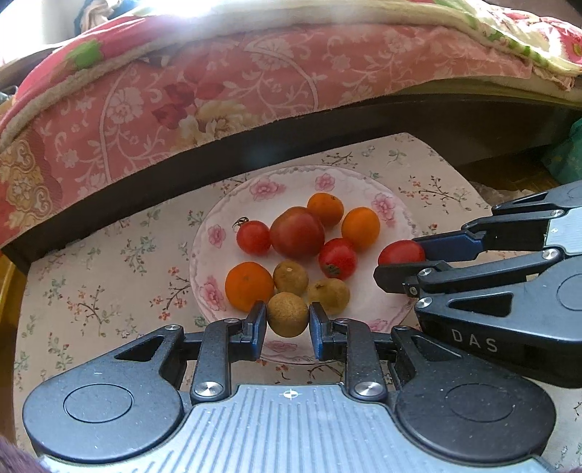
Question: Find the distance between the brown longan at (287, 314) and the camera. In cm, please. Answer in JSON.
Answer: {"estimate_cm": 14.1}

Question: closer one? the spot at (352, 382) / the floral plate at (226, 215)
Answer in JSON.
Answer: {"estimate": "spot at (352, 382)"}

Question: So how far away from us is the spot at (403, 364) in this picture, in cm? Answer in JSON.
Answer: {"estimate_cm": 7.5}

